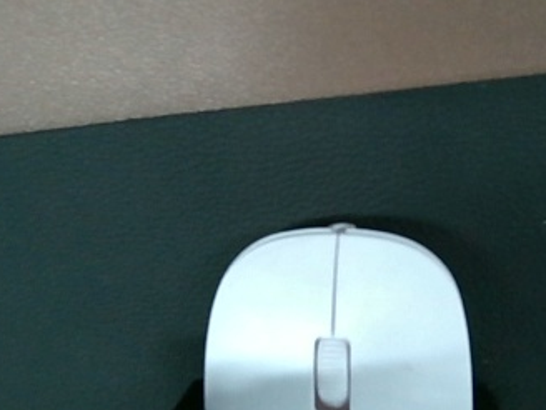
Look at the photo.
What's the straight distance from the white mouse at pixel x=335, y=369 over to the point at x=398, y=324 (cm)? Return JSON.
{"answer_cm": 1.6}

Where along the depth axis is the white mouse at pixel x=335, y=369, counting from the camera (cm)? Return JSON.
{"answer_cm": 13.0}

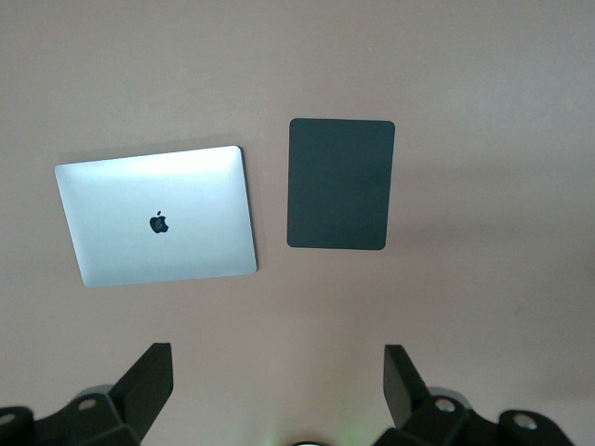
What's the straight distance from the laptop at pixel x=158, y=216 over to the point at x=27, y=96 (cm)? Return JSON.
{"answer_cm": 27.0}

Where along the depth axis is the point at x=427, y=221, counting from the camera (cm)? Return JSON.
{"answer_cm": 59.5}

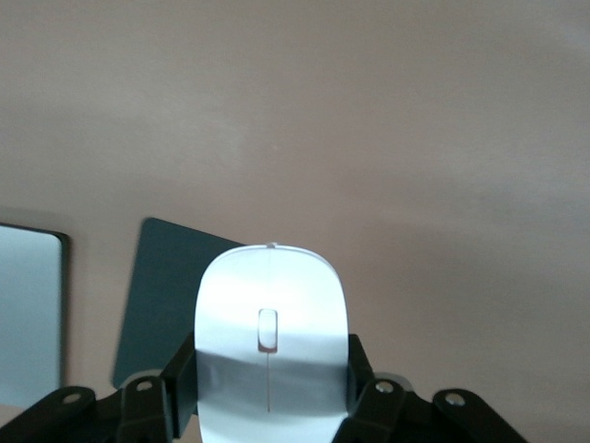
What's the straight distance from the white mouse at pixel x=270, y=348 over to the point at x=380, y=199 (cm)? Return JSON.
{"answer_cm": 26.0}

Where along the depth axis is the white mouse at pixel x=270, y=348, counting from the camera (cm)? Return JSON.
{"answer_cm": 13.3}

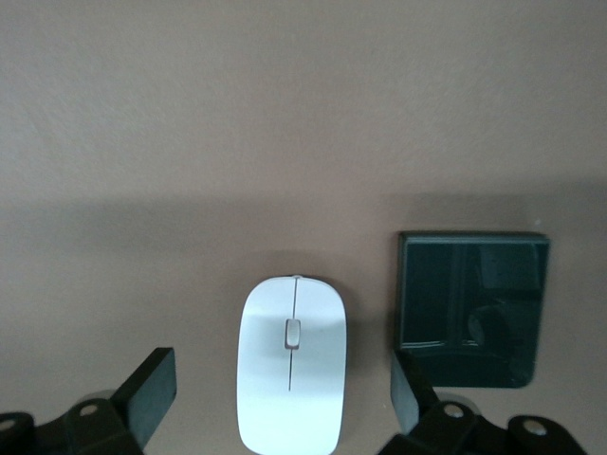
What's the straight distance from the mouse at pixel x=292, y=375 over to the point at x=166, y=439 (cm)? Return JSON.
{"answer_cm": 10.4}

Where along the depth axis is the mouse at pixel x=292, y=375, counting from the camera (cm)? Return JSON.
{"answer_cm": 19.0}

